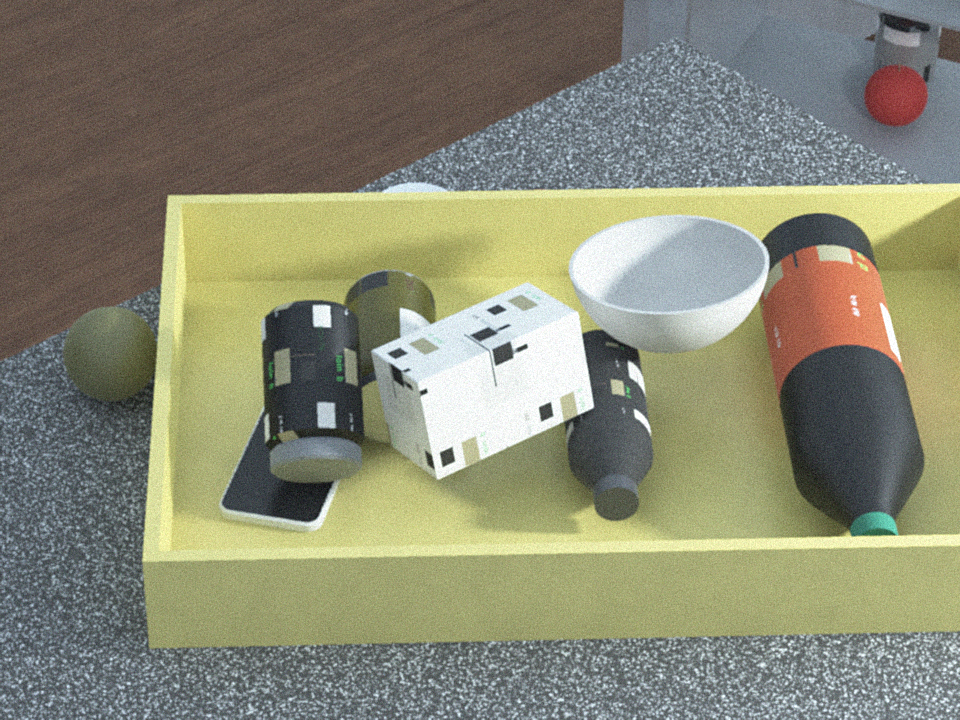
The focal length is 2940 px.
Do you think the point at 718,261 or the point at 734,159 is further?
the point at 734,159

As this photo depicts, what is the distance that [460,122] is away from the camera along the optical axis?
3953mm

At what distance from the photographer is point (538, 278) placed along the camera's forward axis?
7.231 feet

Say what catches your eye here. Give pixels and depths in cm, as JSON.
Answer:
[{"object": "jar", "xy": [312, 391], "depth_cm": 195.4}]

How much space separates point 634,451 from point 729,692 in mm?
193

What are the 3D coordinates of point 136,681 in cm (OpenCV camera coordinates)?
(-21.8, 20.4, 186.6)

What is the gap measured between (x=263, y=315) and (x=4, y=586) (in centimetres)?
33.1

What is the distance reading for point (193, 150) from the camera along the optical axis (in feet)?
12.771

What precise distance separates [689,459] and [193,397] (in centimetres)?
35.5

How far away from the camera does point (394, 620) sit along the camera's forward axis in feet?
6.182

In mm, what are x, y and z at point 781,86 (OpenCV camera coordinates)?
(371, -336, 3613)

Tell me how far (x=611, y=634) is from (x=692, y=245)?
0.333 meters

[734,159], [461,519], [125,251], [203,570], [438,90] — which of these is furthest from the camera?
[438,90]

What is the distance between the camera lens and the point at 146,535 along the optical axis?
1.863 m

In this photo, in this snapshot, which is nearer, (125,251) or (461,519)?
(461,519)

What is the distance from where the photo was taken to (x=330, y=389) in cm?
195.7

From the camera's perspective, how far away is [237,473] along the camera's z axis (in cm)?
201.0

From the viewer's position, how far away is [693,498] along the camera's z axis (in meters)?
2.008
